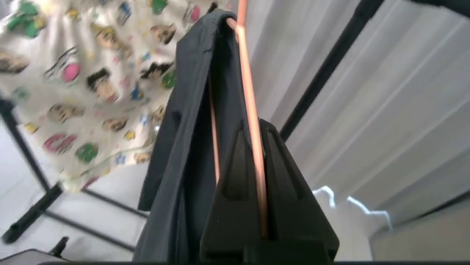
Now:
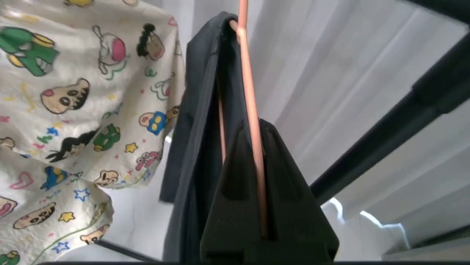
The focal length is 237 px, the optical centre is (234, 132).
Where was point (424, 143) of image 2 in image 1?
[401, 127]
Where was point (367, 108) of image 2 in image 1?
[354, 94]
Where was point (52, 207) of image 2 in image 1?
[126, 120]
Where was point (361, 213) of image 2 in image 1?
[349, 198]
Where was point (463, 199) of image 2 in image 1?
[436, 182]
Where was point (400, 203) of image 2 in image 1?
[384, 188]
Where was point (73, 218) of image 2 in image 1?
[136, 133]
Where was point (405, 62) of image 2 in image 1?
[382, 54]
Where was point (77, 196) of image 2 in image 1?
[142, 115]
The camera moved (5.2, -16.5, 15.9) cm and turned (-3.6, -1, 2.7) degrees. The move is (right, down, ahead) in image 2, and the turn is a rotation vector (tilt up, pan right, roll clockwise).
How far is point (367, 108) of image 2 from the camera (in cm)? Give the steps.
In image 1: (354, 94)
Lens distortion: small
Without the rotation = (354, 94) rotated by (3.6, 1, -2.7) degrees = (359, 72)
Disparity in y = 72 − 108 = -36 px
Pixels from centre = 72 − 132 = -60 px
Depth = (focal length × move down − pixels from centre × move ahead) / disparity = (237 × (-16.5) − (-60) × 15.9) / (-36) = (-3910.5 − (-954)) / (-36) = -2956.5 / (-36) = 82.1 cm
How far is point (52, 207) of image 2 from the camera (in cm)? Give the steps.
In image 1: (126, 120)
Lens distortion: small
Without the rotation = (126, 120) rotated by (3.6, 1, -2.7) degrees = (130, 110)
Disparity in y = 110 − 207 = -97 px
Pixels from centre = 110 − 132 = -22 px
Depth = (focal length × move down − pixels from centre × move ahead) / disparity = (237 × (-16.5) − (-22) × 15.9) / (-97) = (-3910.5 − (-349.8)) / (-97) = -3560.7 / (-97) = 36.7 cm
